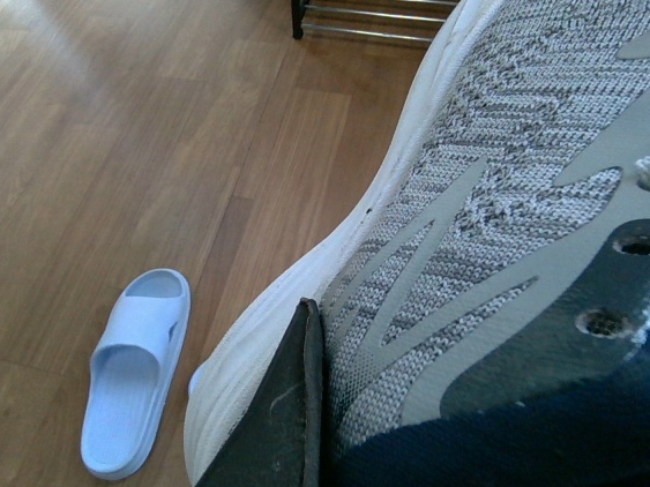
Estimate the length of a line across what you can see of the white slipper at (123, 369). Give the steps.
Real size ≈ 9.8 cm
Endpoints: (90, 360), (170, 383)
Size in the image = √((170 - 90)² + (383 - 360)²) = 83 px
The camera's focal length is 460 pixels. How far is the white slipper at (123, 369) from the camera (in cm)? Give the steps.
Distance = focal length × real size / size in the image = 460 × 9.8 / 83 = 54.3 cm
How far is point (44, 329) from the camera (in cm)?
59.6
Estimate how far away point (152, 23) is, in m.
0.958
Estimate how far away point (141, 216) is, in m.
0.684
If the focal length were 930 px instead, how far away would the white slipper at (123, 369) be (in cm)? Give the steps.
Distance = focal length × real size / size in the image = 930 × 9.8 / 83 = 109.8 cm
